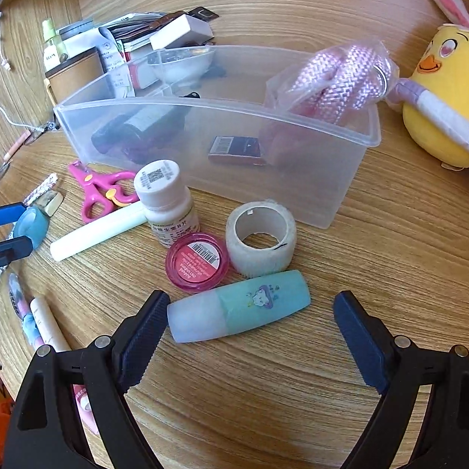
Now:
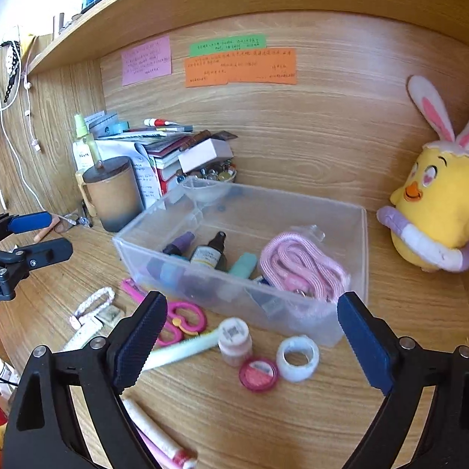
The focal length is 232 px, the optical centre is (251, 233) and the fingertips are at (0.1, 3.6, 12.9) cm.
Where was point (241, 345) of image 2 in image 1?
[166, 196]
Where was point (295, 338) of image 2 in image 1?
[257, 204]
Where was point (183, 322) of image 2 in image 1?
[118, 193]
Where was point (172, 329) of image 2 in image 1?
[103, 203]
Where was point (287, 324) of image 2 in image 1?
[253, 185]
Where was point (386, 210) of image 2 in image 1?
[396, 81]
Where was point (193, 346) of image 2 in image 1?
[122, 221]
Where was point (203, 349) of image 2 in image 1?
[133, 225]
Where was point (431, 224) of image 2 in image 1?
[455, 97]
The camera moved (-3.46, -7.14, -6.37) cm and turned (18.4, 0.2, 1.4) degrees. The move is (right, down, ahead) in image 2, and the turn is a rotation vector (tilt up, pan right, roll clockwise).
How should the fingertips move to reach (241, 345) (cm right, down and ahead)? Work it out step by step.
Same point in image 1: (166, 196)
Lens distortion: significant, but it mostly cancels in the depth
Corrected for the turn = (166, 196) rotated by (-18.4, -0.2, -1.4) degrees = (165, 273)
Disparity in x = 165 − 241 = -76 px
Pixels from centre = 165 − 251 = -86 px
Depth = (focal length × move right − pixels from centre × move ahead) / disparity = (232 × (-3.46) − (-86) × (-6.37)) / (-76) = (-802.72 − 547.82) / (-76) = -1350.54 / (-76) = 17.8 cm
Right of the camera ≈ -0.8 cm
Down from the camera ≈ 9.4 cm
From the fingertips = (right, down, depth) − fingertips = (-0.8, 9.4, 17.8) − (0.1, 3.6, 12.9) = (-0.9, 5.8, 4.9) cm
Between the fingers? no
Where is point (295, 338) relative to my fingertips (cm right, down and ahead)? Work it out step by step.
Same point in image 1: (257, 204)
Lens distortion: too large to triangulate
Depth by eye ≈ 19.3 cm
Right of the camera ≈ 4.0 cm
Down from the camera ≈ 9.6 cm
From the fingertips = (right, down, depth) − fingertips = (4.0, 9.6, 19.3) − (0.1, 3.6, 12.9) = (3.9, 6.0, 6.4) cm
Between the fingers? no
